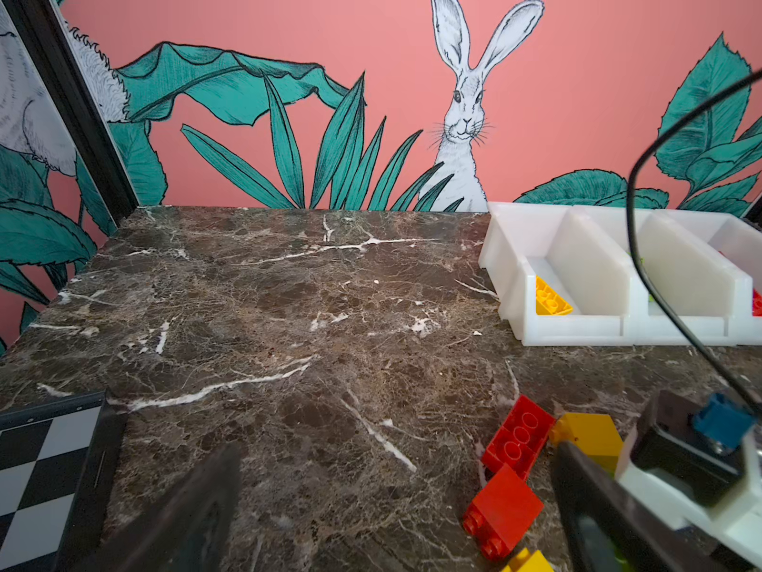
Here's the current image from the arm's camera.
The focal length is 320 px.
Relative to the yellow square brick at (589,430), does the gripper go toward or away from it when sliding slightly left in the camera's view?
away from

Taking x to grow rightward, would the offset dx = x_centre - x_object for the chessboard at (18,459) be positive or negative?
positive

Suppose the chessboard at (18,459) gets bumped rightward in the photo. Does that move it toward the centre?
yes

